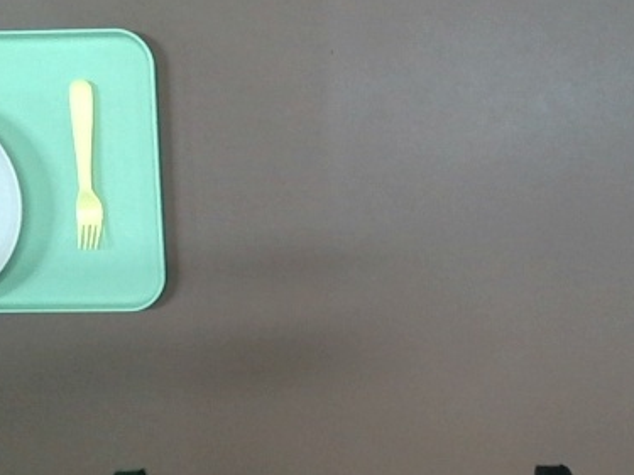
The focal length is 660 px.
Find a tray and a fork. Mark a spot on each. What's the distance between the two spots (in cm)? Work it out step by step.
Tray: pixel (7, 76), depth ≈ 61.3 cm
Fork: pixel (90, 210), depth ≈ 62.4 cm
Offset across the image ≈ 14.6 cm
Depth offset = 62.4 − 61.3 = 1.1 cm
Straight-line distance = √(offset across the image² + depth offset²) = √(14.6² + 1.1²) = 14.6 cm
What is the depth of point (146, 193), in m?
0.62
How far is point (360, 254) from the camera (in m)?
0.63
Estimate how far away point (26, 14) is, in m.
0.61
